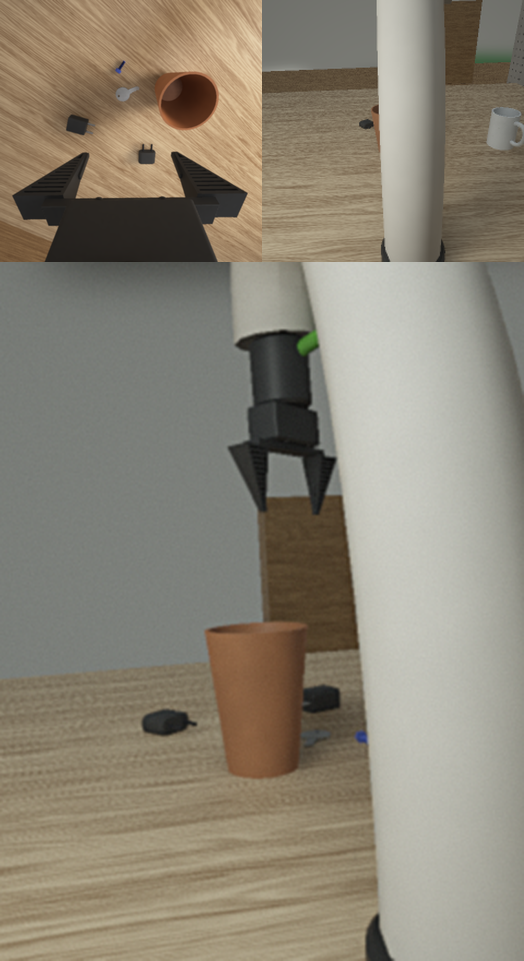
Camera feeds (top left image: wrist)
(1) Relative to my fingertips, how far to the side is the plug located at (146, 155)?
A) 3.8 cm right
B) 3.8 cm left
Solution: A
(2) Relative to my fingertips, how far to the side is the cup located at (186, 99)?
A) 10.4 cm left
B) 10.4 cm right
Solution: B
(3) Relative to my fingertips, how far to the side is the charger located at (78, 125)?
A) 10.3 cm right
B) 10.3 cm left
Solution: B
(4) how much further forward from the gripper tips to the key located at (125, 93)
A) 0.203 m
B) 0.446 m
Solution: A
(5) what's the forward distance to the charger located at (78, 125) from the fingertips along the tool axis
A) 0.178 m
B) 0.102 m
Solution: A
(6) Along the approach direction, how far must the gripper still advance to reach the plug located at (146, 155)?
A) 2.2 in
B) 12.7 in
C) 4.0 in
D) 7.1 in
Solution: D
